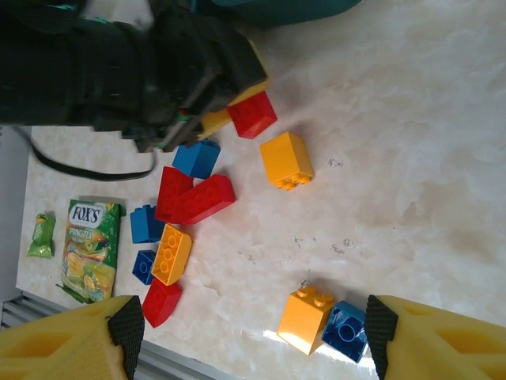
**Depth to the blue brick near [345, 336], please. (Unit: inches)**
The depth is 9.4 inches.

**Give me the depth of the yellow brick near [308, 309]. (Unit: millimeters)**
It's roughly 245 millimeters from the lens.

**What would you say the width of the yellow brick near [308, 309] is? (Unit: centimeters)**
That'd be about 3.4 centimeters.

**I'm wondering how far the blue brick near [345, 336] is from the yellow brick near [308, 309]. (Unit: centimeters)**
I'd say 3.3 centimeters.

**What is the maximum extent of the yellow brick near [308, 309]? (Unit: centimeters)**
Maybe 4.8 centimeters.

